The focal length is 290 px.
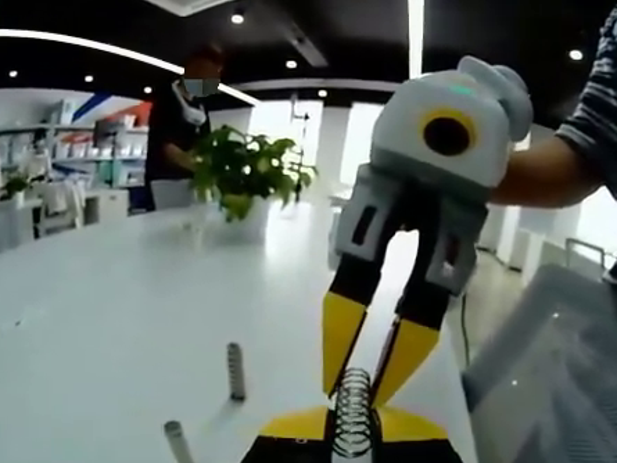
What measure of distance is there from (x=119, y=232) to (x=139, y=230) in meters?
0.073

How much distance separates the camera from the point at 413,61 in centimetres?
304.7

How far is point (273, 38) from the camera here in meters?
3.602

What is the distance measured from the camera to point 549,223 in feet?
10.484

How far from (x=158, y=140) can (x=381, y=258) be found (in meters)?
1.413

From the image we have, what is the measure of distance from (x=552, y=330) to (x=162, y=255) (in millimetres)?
730

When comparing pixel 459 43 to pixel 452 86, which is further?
pixel 459 43

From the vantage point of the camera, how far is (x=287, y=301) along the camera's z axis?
45.3 cm

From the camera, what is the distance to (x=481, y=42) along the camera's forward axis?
8.306 ft

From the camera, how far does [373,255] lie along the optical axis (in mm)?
147

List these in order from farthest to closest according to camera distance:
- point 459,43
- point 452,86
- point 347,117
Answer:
point 347,117 > point 459,43 > point 452,86

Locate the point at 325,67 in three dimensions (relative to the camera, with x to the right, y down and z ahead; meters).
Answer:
(0.171, -2.841, 4.509)

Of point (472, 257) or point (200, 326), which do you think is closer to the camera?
point (472, 257)

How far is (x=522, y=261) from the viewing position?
3562mm

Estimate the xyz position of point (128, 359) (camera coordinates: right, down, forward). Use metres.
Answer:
(-0.207, 0.129, 0.259)

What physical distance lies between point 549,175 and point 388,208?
239 millimetres

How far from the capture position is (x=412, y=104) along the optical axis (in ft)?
0.417

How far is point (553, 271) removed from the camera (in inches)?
8.70

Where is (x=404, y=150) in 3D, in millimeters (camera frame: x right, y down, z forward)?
(49, -44, 147)

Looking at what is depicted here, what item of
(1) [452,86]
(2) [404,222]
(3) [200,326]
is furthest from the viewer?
(3) [200,326]

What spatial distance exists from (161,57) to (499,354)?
210.07 inches

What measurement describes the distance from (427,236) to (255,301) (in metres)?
0.341

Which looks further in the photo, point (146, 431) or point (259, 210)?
point (259, 210)
